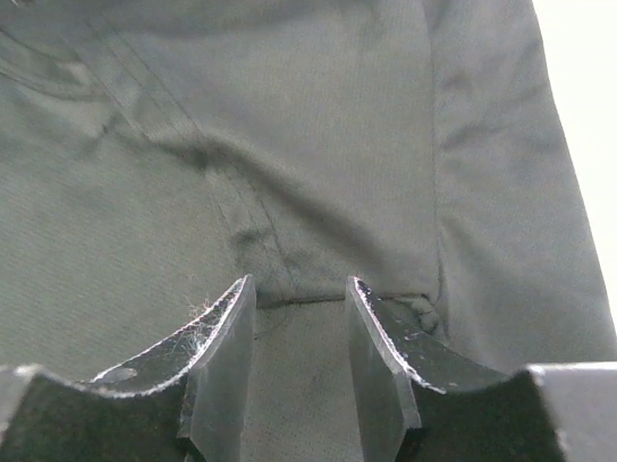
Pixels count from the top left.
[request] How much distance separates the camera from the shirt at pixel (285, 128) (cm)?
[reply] 18.1 cm.
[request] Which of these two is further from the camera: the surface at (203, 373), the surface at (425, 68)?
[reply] The surface at (425, 68).
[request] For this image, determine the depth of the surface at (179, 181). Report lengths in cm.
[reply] 17.2 cm.
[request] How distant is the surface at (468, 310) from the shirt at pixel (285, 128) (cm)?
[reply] 10.6 cm.
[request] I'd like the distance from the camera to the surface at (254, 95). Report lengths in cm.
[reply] 18.1 cm.
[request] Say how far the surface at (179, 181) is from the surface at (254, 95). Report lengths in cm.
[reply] 4.7 cm.
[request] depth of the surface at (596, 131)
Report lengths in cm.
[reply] 20.4 cm.
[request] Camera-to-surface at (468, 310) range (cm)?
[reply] 18.2 cm.
